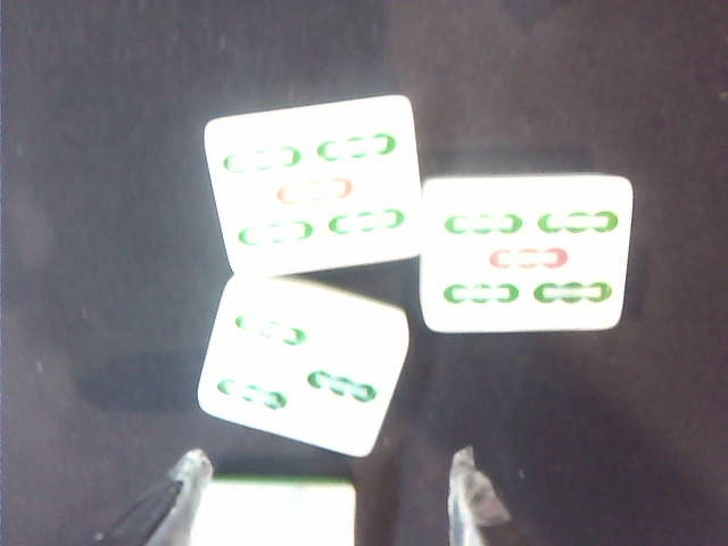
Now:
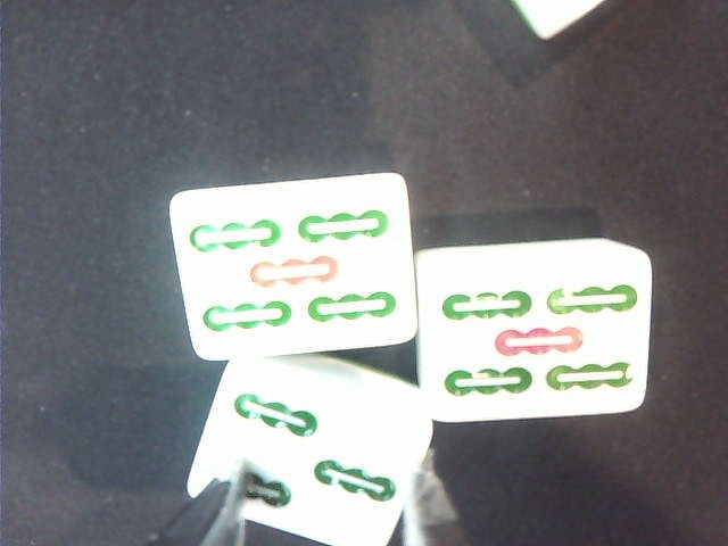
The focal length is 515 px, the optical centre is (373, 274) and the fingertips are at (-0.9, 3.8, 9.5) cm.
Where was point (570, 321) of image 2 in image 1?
[556, 241]
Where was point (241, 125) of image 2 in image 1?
[270, 55]
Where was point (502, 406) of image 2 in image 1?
[492, 316]
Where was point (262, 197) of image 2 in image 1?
[286, 122]
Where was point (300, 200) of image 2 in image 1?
[319, 125]
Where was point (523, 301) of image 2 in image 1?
[516, 222]
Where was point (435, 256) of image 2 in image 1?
[441, 181]
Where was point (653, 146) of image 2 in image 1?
[645, 88]
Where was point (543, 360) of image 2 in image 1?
[531, 276]
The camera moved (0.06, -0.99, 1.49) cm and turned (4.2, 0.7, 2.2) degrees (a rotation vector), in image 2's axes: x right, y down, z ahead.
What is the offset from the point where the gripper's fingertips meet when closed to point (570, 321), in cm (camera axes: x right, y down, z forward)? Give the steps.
In image 1: (556, 241)
Lens distortion: small
With the camera's turn undone = (556, 241) rotated by (-4.2, -0.7, -2.2) degrees = (548, 272)
Parallax in y = 272 - 321 = -49 px
Pixels from centre = 272 - 274 = -2 px
Depth = (focal length × move down - pixels from centre × move ahead) / parallax = (515 × (-0.99) - (-2) × 1.49) / (-49) = (-509.85 - (-2.98)) / (-49) = -506.87 / (-49) = 10.3 cm
Right of the camera = (x - centre x) × depth / focal length = (570 - 373) × 10.3 / 515 = 3.9 cm
Down from the camera = (y - centre y) × depth / focal length = (321 - 274) × 10.3 / 515 = 0.9 cm
From the fingertips = (right, down, depth) - fingertips = (3.9, 0.9, 10.3) - (-0.9, 3.8, 9.5) = (4.8, -2.9, 0.8) cm
Would closing now pinch that exact spot? no
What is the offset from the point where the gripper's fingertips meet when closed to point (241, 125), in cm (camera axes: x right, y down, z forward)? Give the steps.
In image 1: (270, 55)
Lens distortion: small
With the camera's turn undone = (270, 55) rotated by (-4.2, -0.7, -2.2) degrees = (259, 102)
Parallax in y = 102 - 125 = -23 px
Pixels from centre = 102 - 274 = -172 px
Depth = (focal length × move down - pixels from centre × move ahead) / parallax = (515 × (-0.99) - (-172) × 1.49) / (-23) = (-509.85 - (-256.28)) / (-23) = -253.57 / (-23) = 11.0 cm
Right of the camera = (x - centre x) × depth / focal length = (241 - 373) × 11.0 / 515 = -2.8 cm
Down from the camera = (y - centre y) × depth / focal length = (125 - 274) × 11.0 / 515 = -3.2 cm
From the fingertips = (right, down, depth) - fingertips = (-2.8, -3.2, 11.0) - (-0.9, 3.8, 9.5) = (-1.9, -7.0, 1.5) cm
Would closing now pinch that exact spot? no
